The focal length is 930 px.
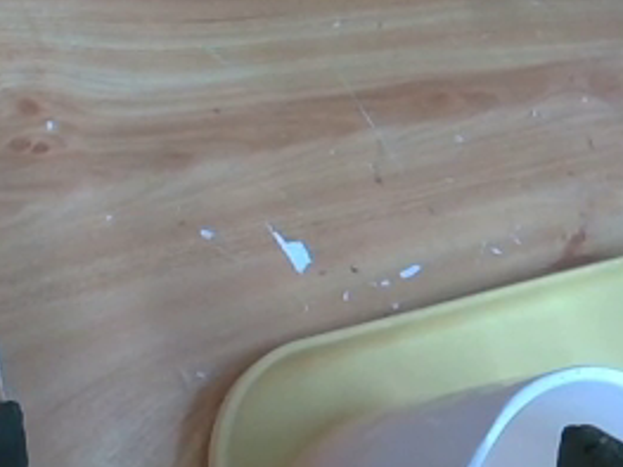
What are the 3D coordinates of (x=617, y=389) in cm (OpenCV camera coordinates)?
(6.7, 3.4, 20.1)

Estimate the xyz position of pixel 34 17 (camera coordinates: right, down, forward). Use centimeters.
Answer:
(-7.5, -5.8, 25.3)

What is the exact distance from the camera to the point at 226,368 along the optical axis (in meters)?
0.25

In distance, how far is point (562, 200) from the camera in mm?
339

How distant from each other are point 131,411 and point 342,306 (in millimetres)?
74

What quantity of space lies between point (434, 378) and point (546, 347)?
4.9cm

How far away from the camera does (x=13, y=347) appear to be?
225mm

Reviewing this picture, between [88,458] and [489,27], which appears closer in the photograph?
[88,458]

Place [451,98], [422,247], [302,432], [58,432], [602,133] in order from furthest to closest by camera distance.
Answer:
[602,133]
[451,98]
[422,247]
[302,432]
[58,432]

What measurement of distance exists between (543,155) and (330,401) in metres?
0.13

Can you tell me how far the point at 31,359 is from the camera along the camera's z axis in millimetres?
227

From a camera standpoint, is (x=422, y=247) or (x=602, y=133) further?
(x=602, y=133)

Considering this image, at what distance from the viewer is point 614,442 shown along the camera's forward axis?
0.13 meters

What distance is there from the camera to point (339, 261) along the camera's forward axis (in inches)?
11.11

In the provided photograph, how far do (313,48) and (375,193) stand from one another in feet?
0.16

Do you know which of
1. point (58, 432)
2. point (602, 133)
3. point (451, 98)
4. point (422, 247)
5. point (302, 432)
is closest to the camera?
point (58, 432)

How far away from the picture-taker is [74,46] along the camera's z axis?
0.26 metres

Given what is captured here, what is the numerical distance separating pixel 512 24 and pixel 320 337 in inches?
6.14

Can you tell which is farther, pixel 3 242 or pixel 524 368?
pixel 524 368

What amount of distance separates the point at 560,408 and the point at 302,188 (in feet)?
0.35

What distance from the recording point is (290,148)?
284 mm

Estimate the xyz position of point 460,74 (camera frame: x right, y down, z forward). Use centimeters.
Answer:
(5.2, -5.4, 32.9)

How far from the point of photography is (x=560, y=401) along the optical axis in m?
0.20
